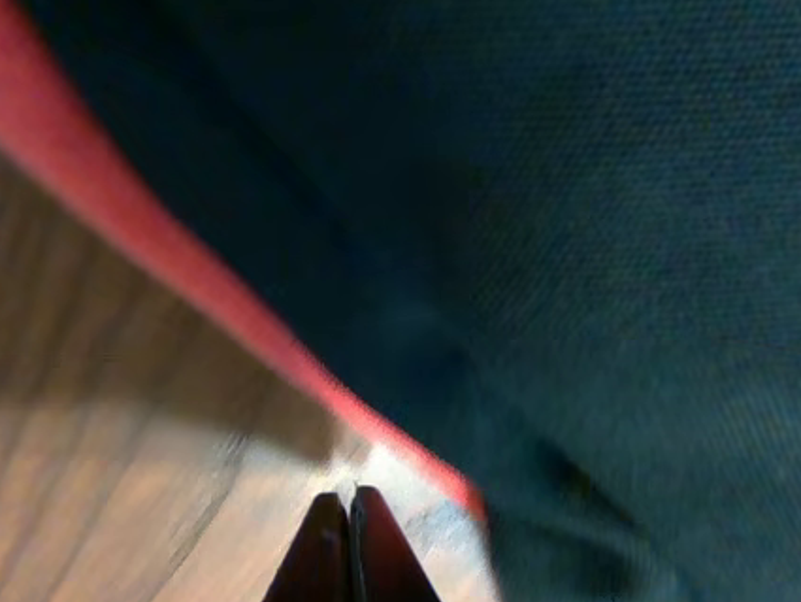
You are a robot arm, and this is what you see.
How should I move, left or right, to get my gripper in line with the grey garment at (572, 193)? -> I'm going with right.
